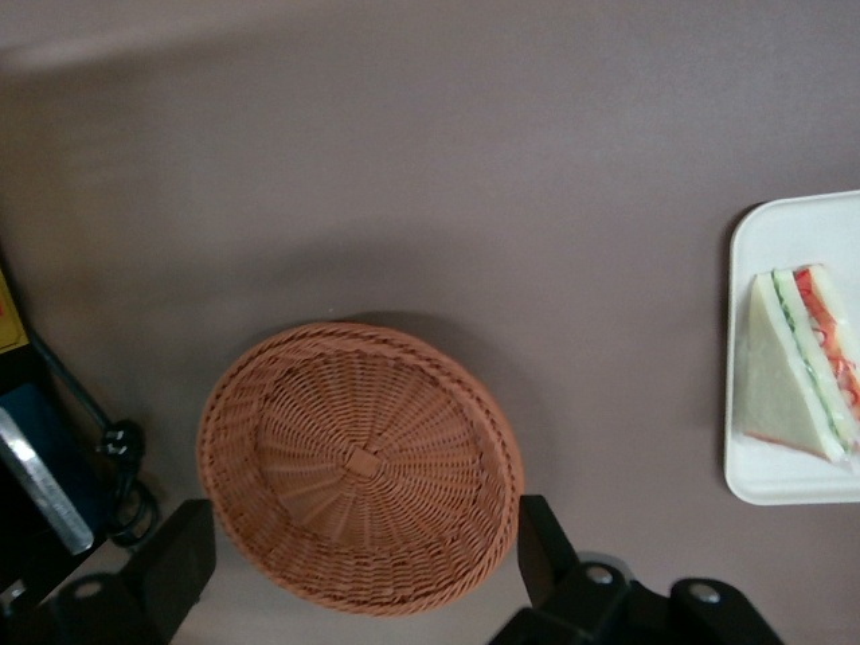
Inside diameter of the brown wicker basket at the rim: 11 inches
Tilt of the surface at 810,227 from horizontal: 1°
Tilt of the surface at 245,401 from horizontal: 61°
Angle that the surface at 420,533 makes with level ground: 1°
